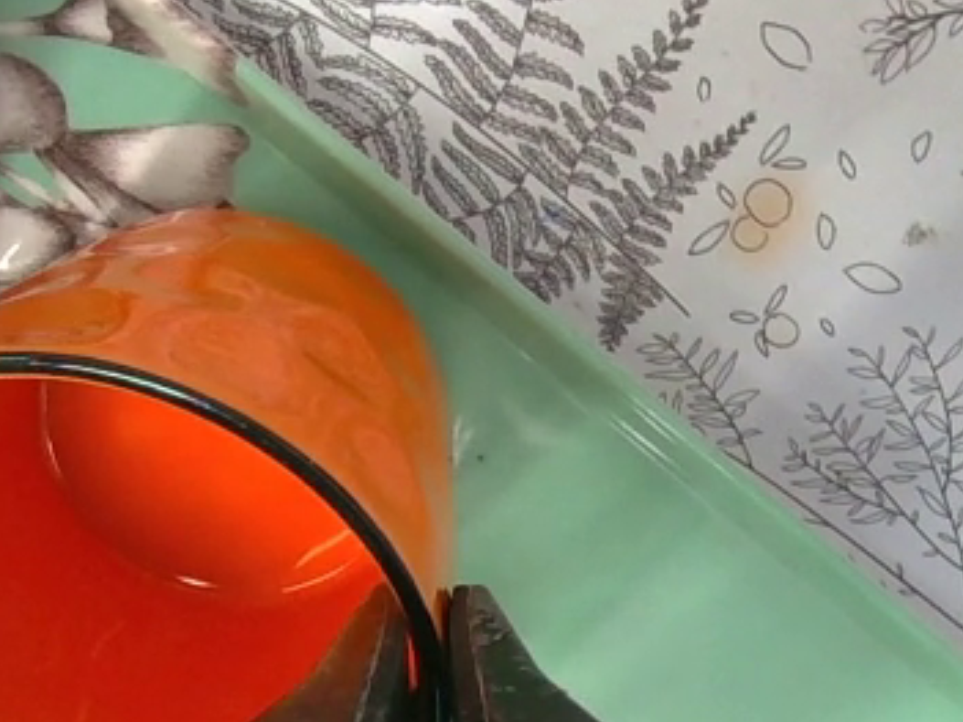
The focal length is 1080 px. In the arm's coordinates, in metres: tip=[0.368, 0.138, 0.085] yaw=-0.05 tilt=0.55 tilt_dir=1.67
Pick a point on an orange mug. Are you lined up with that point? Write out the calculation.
Orange mug: pixel (97, 605)
Spot straight below the gripper: (423, 615)
Error right in the image ~ -0.058 m
Error up in the image ~ -0.013 m
Image right, in the arm's axes = (cos(yaw), sin(yaw)) = (cos(-0.05), sin(-0.05)) = (0.999, -0.050)
Image up, in the arm's axes = (-sin(yaw), cos(yaw)) = (0.050, 0.999)
Move = error right * image right + error up * image up = -0.058 * (0.999, -0.050) + (-0.013) * (0.050, 0.999) = (-0.059, -0.010) m
Target = tip + move = (0.368, 0.138) + (-0.059, -0.010) = (0.309, 0.128) m
Length of the move = sqrt((-0.059)**2 + (-0.010)**2) = 0.060 m
Lined up (within 0.02 m)? 0.060 >= 0.02, so no
